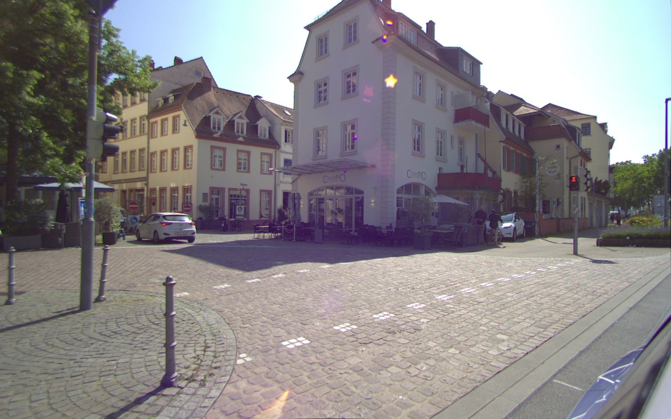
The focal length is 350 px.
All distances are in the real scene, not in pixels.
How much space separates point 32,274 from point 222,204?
2282 centimetres

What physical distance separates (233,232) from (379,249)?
15.7 meters

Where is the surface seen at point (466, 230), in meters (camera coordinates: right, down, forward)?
(6.62, 1.19, 16.92)

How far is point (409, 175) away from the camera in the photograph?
20.2 meters

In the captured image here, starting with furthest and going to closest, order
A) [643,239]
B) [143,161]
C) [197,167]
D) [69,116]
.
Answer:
[143,161], [197,167], [643,239], [69,116]

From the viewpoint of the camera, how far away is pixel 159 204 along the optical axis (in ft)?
106

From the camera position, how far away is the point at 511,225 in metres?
19.4

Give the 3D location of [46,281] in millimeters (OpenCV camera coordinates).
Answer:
(-5997, 1536, 7304)

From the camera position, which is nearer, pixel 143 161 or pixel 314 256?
pixel 314 256

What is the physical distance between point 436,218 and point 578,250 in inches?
353

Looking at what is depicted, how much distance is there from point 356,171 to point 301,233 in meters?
4.89

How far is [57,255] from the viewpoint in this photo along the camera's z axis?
10.7m

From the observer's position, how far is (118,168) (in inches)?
1465

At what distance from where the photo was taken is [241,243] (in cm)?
1659

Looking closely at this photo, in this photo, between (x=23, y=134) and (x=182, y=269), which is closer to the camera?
(x=182, y=269)

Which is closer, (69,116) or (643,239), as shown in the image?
(69,116)

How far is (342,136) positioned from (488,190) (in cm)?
967

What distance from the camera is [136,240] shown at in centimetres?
1792

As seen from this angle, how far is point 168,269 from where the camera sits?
8.61 m

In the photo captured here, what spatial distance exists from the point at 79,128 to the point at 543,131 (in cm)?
3458

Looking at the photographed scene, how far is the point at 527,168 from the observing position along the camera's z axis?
101ft

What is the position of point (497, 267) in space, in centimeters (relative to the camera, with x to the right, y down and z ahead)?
(426, 153, 890)

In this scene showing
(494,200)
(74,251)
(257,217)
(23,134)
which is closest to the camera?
(74,251)
